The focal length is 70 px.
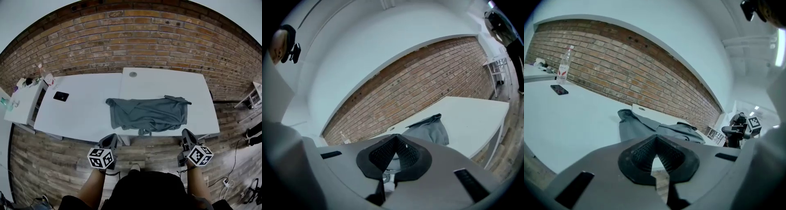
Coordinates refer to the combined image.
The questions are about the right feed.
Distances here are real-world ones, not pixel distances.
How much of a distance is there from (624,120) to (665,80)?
2.123 ft

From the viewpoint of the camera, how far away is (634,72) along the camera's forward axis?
0.609 meters

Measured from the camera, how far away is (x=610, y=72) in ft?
1.723

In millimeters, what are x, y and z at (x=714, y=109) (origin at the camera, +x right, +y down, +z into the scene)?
(1658, 147, 1506)

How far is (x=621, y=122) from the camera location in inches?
10.70

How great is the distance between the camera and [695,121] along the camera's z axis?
1260 mm

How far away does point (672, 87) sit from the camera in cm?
81.6

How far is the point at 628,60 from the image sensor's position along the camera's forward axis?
55.3 centimetres

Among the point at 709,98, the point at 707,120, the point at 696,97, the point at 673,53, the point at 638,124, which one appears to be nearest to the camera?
the point at 638,124

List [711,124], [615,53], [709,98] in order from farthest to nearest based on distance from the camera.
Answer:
[711,124] > [709,98] > [615,53]

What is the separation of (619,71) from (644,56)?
0.304m

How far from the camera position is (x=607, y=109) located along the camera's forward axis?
1.163 ft

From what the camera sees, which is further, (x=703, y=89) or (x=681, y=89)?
(x=703, y=89)

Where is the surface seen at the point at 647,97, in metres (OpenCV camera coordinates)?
(-0.084, -0.084, 0.739)

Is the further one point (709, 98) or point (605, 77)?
point (709, 98)

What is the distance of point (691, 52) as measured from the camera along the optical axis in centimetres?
60.2

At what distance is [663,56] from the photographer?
0.652 m

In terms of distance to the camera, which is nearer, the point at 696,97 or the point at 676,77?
the point at 676,77

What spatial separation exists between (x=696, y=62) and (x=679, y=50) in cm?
28.3

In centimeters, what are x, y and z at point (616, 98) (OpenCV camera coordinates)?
(-39.6, -6.6, 62.0)

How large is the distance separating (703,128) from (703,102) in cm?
86.9

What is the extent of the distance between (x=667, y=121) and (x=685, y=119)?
25.88 inches

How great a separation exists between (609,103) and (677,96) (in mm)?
799
